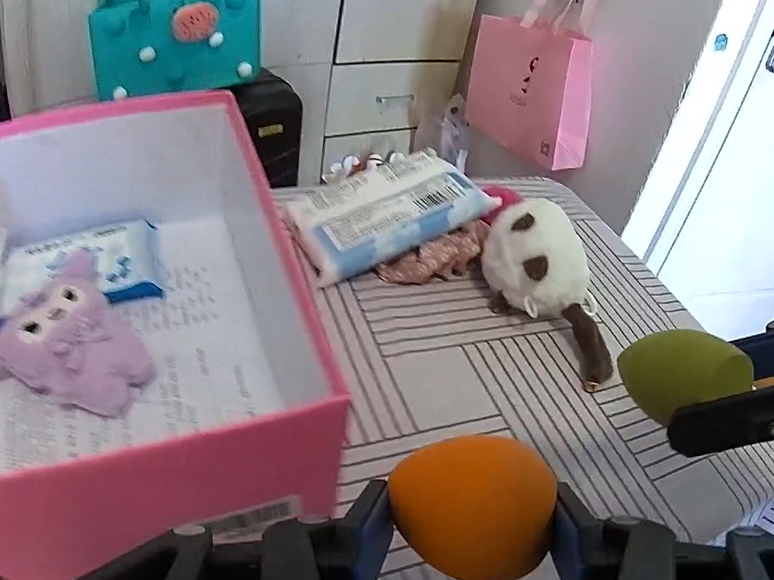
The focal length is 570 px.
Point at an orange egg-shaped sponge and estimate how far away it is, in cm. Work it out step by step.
Pixel: (471, 503)
Edge pixels: (392, 510), (553, 510)
Size in the image = 553 - 392 = 161 px
Real size ≈ 4.1 cm
Depth = focal length · real size / size in the image = 570 · 4.1 / 161 = 14.5 cm
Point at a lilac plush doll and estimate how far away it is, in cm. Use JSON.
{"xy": [65, 342], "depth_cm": 25.4}
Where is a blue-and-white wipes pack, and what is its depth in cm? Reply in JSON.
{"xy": [369, 218], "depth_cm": 40.1}
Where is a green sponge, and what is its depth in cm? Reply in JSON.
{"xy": [670, 369], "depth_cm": 20.0}
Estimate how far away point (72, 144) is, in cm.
30.3
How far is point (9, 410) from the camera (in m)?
0.249
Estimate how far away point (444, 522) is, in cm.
13.4
